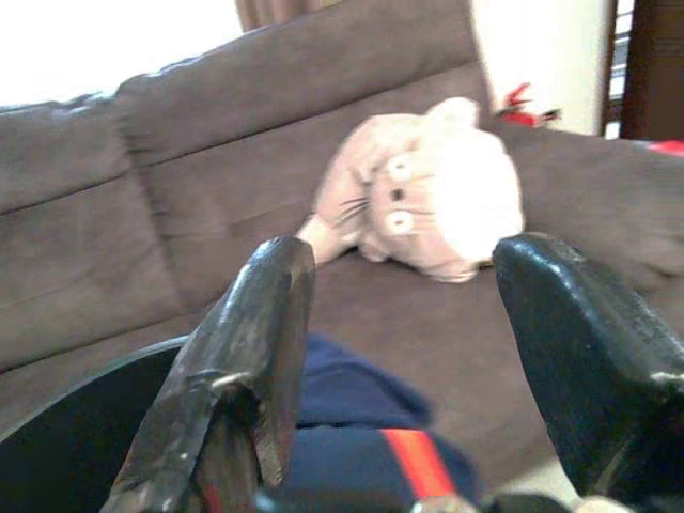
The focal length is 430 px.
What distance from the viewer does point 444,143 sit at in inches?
30.88

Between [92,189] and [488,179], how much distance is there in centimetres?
80.8

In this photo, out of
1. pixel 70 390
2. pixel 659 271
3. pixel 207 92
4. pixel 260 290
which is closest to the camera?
pixel 260 290

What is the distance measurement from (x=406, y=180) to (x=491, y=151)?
0.167 meters

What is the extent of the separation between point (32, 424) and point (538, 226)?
809mm

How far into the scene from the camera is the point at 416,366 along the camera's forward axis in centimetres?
67.1

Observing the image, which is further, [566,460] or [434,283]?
[434,283]

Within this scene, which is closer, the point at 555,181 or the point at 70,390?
the point at 70,390

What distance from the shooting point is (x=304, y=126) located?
987 mm

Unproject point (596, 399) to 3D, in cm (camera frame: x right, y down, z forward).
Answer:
(3.8, 2.2, 6.3)

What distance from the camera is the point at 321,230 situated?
3.004 ft

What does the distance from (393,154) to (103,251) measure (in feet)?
2.071

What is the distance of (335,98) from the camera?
3.281ft

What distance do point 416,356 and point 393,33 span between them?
2.431ft

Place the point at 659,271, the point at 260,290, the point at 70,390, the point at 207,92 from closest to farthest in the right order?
the point at 260,290, the point at 70,390, the point at 659,271, the point at 207,92

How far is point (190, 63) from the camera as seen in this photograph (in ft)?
3.068

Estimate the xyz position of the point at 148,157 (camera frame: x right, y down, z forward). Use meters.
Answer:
(-0.426, -0.202, 0.941)

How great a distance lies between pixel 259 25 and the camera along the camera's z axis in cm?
106.5

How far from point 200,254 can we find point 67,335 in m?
0.306

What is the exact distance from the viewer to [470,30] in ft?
3.481

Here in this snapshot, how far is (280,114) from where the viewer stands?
975 millimetres

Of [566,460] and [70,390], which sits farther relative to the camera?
[70,390]

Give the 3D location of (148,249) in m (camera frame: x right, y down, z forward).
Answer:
(-0.418, 0.000, 0.923)
